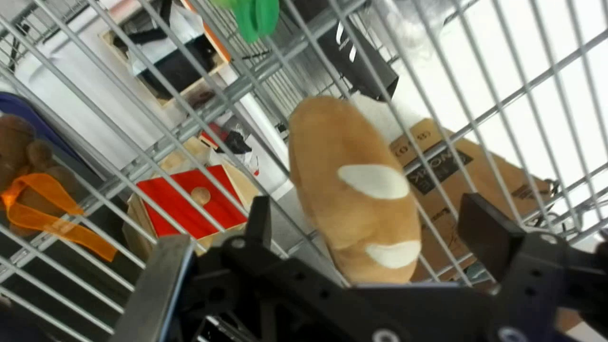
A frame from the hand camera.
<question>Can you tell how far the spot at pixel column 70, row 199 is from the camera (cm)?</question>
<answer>19.9</answer>
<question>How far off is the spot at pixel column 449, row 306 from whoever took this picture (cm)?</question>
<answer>8.6</answer>
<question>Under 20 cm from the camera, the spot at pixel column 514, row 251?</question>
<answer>Yes.</answer>
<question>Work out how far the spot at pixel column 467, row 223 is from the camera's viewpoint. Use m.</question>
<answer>0.157</answer>
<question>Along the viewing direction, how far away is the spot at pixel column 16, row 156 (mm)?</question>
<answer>181</answer>
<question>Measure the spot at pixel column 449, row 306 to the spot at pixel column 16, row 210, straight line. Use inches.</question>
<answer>8.5</answer>
